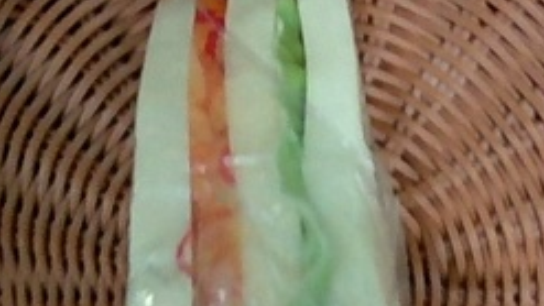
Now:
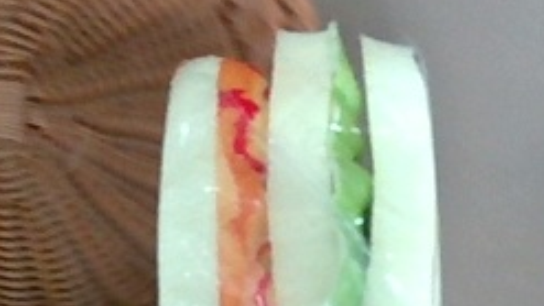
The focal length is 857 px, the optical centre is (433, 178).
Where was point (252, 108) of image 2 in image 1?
moved
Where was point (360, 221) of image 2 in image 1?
moved
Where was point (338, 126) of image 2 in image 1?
moved
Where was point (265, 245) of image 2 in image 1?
moved
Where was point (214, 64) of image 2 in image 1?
moved
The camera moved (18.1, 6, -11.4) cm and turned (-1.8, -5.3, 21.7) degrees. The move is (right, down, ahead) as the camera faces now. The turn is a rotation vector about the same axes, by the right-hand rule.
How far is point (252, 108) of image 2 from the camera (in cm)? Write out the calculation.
Match in image 1: it moved, so can't triangulate
Estimated depth ~ 15.5 cm
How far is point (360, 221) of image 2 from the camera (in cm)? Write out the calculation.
Match in image 1: it moved, so can't triangulate
Estimated depth ~ 14.6 cm
